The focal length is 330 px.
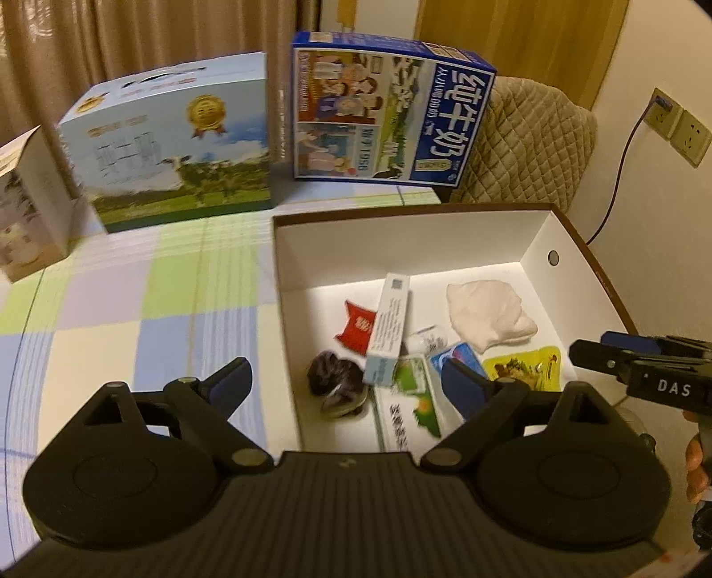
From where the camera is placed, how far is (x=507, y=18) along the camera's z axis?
0.380 meters

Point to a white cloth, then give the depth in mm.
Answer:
(490, 316), 346 mm

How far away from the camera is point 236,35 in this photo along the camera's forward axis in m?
0.913

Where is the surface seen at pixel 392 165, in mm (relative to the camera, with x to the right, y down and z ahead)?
(69, -182, 492)

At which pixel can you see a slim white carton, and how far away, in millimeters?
(387,329), 287 millimeters

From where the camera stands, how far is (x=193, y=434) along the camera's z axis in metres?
0.069

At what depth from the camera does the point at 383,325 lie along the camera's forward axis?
0.291 meters

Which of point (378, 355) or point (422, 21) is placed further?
point (422, 21)

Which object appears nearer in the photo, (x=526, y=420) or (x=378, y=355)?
(x=526, y=420)

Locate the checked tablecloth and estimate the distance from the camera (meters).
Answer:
(134, 311), 0.343 meters

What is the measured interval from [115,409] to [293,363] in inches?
10.17

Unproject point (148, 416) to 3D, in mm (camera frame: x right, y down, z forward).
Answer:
(-60, 41, 82)

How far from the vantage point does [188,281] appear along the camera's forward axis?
0.378m

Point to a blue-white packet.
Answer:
(460, 355)

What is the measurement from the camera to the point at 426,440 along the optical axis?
262mm

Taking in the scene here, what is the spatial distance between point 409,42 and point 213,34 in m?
0.983

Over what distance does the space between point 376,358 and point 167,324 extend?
0.243m

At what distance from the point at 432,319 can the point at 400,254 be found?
3.34 inches

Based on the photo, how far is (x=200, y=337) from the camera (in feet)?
1.106

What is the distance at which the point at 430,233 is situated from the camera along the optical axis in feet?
1.147

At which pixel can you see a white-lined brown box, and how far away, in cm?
(401, 240), 34.8 cm

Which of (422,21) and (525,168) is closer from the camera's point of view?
(422,21)

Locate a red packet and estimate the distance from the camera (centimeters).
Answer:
(356, 327), 33.3 centimeters
